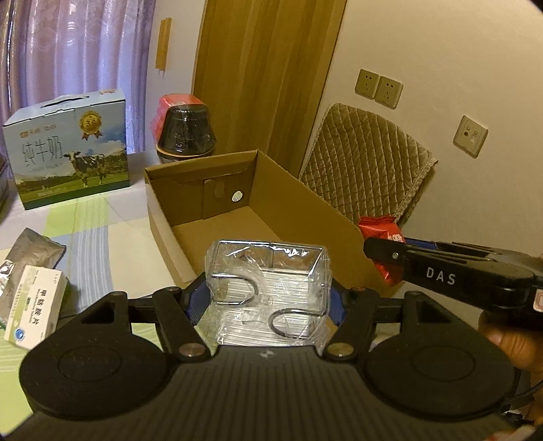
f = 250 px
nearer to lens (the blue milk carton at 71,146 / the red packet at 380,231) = The red packet.
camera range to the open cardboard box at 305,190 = 382 millimeters.
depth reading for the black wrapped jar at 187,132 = 462 millimeters.
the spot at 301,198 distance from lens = 398 millimeters.
